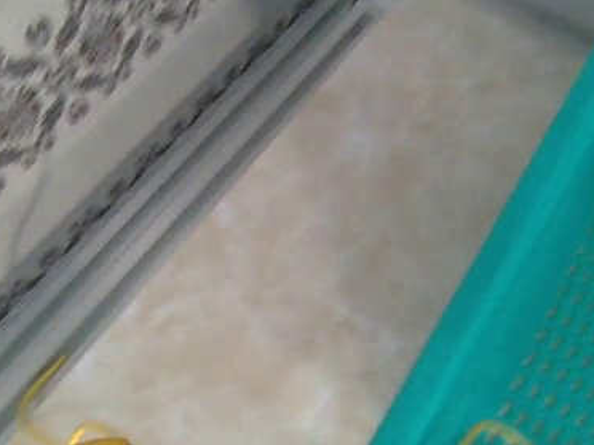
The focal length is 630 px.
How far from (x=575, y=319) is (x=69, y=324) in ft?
0.886

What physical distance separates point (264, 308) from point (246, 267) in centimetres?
2.7

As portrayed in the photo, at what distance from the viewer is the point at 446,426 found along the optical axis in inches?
11.19

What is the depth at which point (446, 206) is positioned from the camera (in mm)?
364

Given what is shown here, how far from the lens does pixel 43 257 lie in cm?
39.2

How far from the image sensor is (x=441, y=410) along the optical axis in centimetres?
21.2

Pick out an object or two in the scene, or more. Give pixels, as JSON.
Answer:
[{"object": "teal basket", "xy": [494, 338]}]

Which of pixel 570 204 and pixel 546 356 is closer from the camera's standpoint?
pixel 546 356

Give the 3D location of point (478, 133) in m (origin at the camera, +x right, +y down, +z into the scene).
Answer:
(0.115, -0.056, 0.390)

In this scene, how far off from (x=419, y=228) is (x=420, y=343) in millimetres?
69

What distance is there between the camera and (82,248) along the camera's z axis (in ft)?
1.246

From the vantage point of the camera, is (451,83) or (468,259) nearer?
(468,259)

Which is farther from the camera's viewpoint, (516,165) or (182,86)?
(182,86)

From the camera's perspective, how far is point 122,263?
36.1cm

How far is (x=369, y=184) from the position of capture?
374mm

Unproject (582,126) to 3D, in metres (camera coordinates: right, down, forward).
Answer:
(0.124, -0.042, 0.264)

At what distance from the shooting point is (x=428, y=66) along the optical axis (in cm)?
41.7

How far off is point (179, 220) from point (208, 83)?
0.121 m
